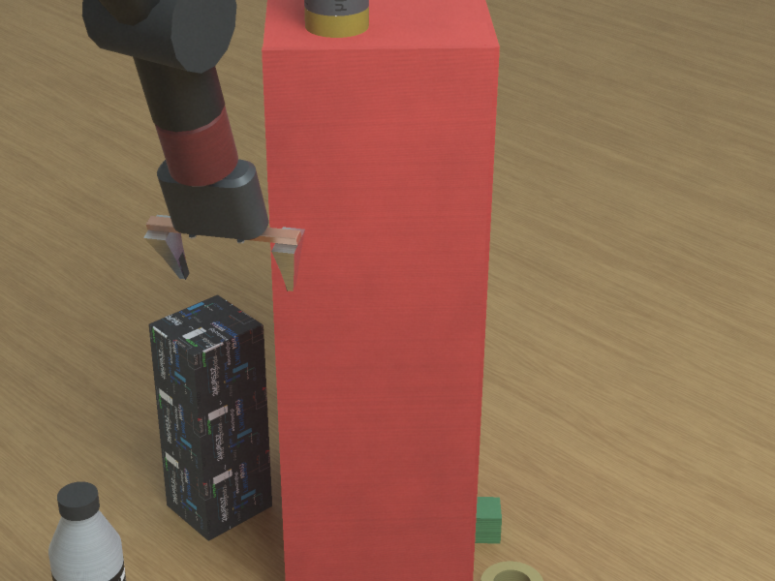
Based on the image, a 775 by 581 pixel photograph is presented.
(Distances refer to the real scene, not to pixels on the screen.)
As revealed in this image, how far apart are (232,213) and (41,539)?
0.500 meters

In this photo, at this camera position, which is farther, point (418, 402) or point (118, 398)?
point (118, 398)

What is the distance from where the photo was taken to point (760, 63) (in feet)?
7.241

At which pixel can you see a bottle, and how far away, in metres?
[84,538], 1.030 metres

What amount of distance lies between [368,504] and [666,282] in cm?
65.4

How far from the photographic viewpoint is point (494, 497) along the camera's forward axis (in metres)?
1.245

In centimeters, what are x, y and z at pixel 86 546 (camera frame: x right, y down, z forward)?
(-22.4, 19.1, 103.1)

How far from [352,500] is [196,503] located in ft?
0.641

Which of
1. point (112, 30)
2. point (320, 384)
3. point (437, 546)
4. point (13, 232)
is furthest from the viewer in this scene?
point (13, 232)

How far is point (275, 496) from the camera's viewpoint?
129.0cm

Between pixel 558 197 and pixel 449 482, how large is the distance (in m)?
0.790

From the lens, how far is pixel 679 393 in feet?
4.702

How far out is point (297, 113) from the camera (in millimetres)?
920

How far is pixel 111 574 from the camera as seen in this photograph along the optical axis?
3.444ft

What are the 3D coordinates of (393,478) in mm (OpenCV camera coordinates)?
(5, 148, 1084)

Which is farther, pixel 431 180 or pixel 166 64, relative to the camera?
pixel 431 180

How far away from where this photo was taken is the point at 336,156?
0.937 meters

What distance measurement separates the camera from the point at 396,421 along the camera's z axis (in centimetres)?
105.5

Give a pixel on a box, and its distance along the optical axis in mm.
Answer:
(212, 414), 1174 mm
